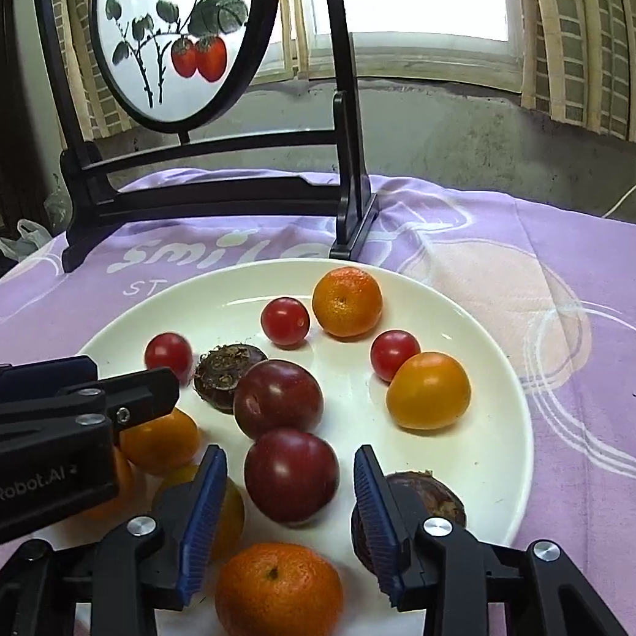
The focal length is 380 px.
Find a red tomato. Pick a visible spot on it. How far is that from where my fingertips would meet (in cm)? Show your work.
Where the fingertips would meet: at (294, 463), depth: about 12.9 cm
Red tomato: at (393, 347), depth: about 19.6 cm
Forward = object depth - fingertip depth = 19.6 - 12.9 = 6.7 cm
Right of the fingertips: about 5.3 cm
Down from the fingertips: about -4.3 cm
Total distance = sqrt(forward^2 + right^2 + down^2) = sqrt(6.7^2 + 5.3^2 + (-4.3)^2) = 9.6 cm
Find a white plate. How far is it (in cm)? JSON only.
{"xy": [484, 458], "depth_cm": 15.3}
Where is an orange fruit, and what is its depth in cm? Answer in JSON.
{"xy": [277, 594], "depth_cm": 10.1}
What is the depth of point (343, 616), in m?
0.115
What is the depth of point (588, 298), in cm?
22.6
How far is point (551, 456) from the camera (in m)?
0.156
